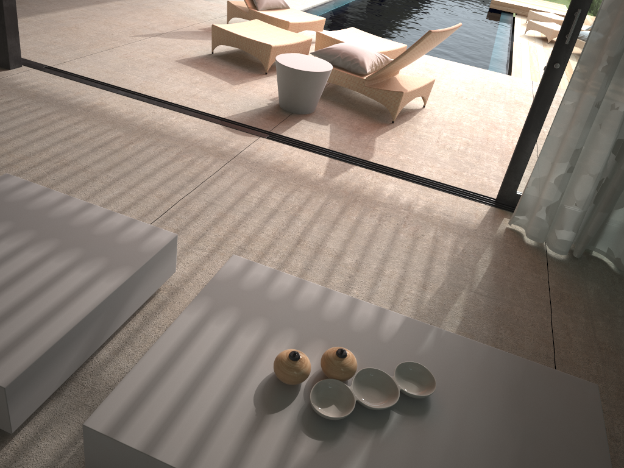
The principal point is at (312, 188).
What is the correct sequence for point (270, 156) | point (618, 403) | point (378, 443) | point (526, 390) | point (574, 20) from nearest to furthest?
point (378, 443), point (526, 390), point (618, 403), point (574, 20), point (270, 156)

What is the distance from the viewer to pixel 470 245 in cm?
306

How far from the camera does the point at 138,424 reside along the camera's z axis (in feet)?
4.86

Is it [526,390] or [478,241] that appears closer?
[526,390]

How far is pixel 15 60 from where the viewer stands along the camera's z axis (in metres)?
4.24

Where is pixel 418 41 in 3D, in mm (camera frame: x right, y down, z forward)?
(845, -1162, 4256)

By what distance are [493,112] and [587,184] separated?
2.58 m

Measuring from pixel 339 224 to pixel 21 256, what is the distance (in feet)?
5.26

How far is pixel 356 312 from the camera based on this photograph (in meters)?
2.03

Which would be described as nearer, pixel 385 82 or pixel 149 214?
pixel 149 214

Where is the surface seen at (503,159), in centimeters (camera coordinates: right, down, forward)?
(153, -24, 432)

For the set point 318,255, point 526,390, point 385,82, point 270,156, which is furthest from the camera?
point 385,82

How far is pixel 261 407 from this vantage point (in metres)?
1.59

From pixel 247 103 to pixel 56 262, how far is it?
271cm

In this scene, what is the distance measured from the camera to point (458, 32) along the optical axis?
10490 mm

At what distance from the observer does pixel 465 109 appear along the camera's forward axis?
5303 millimetres

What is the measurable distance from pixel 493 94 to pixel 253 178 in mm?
3659

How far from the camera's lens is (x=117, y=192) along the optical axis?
2944 millimetres

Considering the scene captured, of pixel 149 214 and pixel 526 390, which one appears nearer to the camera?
pixel 526 390

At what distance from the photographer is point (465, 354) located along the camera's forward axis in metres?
1.93

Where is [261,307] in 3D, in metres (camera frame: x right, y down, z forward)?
(-0.19, 0.43, 1.97)

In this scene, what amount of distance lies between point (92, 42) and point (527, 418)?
4.99 m

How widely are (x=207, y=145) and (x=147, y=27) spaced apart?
10.0 ft
